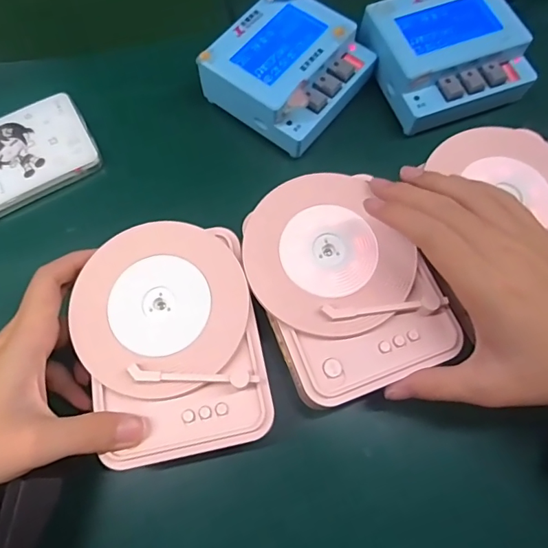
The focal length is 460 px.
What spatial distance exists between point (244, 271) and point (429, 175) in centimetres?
12.5

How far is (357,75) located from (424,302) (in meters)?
0.187

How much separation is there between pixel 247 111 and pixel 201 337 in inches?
6.97

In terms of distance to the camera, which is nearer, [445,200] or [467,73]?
[445,200]

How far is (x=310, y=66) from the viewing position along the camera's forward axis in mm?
326

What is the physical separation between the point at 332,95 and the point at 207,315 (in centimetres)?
18.7

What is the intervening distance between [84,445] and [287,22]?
0.315 meters

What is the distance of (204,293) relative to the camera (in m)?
0.272

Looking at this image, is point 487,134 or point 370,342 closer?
point 370,342

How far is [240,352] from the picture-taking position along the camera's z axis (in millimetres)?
265

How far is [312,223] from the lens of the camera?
0.931ft

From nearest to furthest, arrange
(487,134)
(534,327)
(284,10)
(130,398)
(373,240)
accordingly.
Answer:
(534,327), (130,398), (373,240), (487,134), (284,10)

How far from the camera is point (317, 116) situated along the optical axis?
33.2cm

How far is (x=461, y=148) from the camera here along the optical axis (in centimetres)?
30.7

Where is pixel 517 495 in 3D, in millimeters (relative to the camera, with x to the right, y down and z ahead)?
(142, 128, 289)

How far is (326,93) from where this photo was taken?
0.334 metres

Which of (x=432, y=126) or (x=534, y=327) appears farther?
(x=432, y=126)

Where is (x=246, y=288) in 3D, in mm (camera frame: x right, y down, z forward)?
(-16, 8, 272)

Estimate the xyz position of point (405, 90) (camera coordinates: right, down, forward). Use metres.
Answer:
(0.097, -0.136, 0.336)

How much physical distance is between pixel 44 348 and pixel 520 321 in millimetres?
243

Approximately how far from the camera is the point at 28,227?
0.332m

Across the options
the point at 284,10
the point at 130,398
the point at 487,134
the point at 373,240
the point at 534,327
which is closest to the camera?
the point at 534,327

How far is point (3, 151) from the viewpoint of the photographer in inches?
13.36
